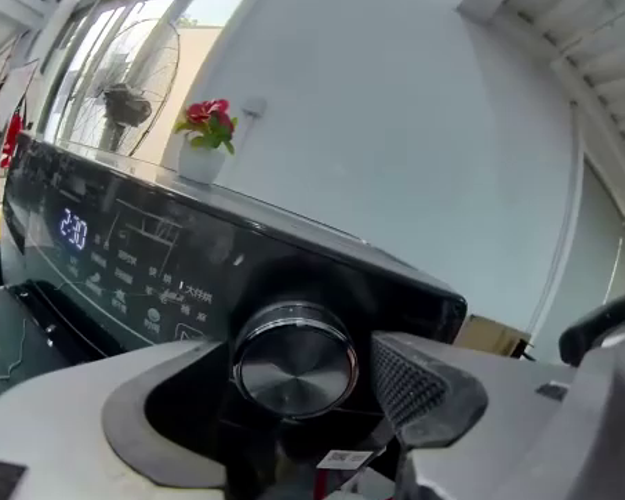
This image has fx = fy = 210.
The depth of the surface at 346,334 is 0.118 metres.
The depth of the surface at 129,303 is 0.103 metres.
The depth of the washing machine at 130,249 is 0.101 metres.
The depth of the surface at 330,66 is 0.756 metres.
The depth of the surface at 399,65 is 0.745 metres.
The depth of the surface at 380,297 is 0.114 metres.
